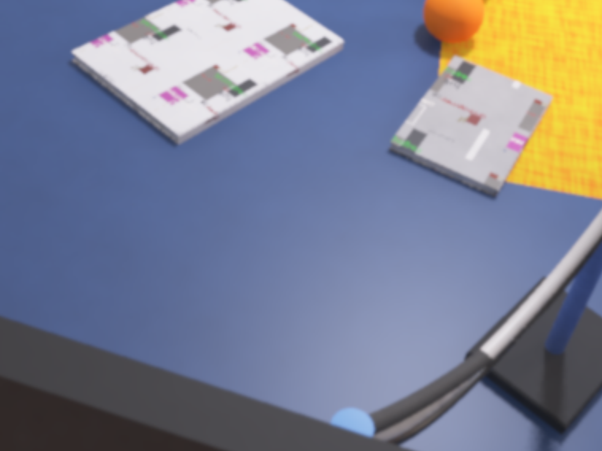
What's the camera's distance to the book at (472,126)? Answer in a sentence.
It's about 1065 mm away.
Tell me how far it is between the point at (442,138) and the point at (88,3). Tell me briefly.
Estimated: 435 mm.
How much farther from the viewer is the point at (442,138) than the point at (45,404)? Answer in a sentence.
The point at (442,138) is farther by 726 mm.
Could you estimate how far the point at (151,370) is from the camera? Answer in a sentence.
I'd say 323 mm.
